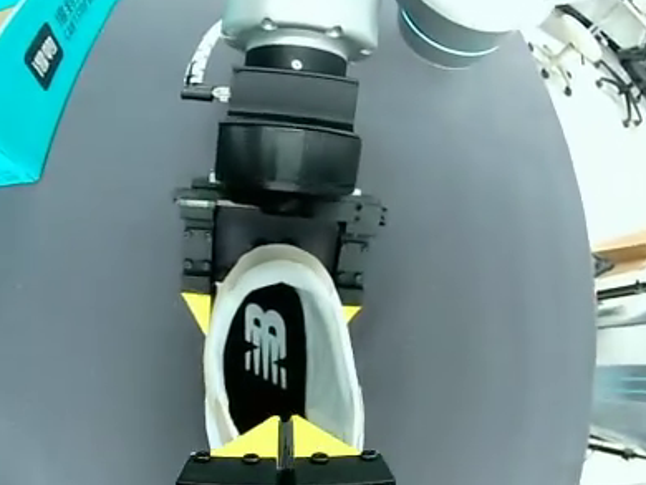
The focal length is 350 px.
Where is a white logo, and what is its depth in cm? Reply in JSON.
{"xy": [265, 326], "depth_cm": 23.7}
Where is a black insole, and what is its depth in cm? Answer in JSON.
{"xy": [265, 360], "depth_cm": 23.5}
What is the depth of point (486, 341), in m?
0.300
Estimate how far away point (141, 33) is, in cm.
31.1
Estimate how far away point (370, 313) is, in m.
0.290
